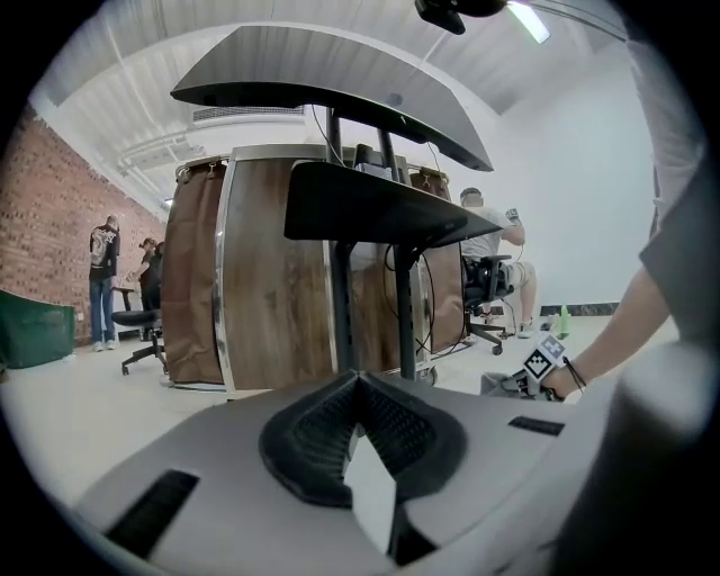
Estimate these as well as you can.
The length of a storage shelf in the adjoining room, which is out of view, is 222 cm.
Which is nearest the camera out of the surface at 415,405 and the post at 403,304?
surface at 415,405
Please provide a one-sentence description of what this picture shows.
A fisheye view shows an indoor workspace with a black two-tiered stand in front of wood-patterned panels and brown curtains, while several people are present around the room.
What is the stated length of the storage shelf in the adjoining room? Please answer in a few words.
222 cm
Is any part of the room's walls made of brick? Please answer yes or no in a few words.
Yes, one is brick.
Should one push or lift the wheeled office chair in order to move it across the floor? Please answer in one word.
Push
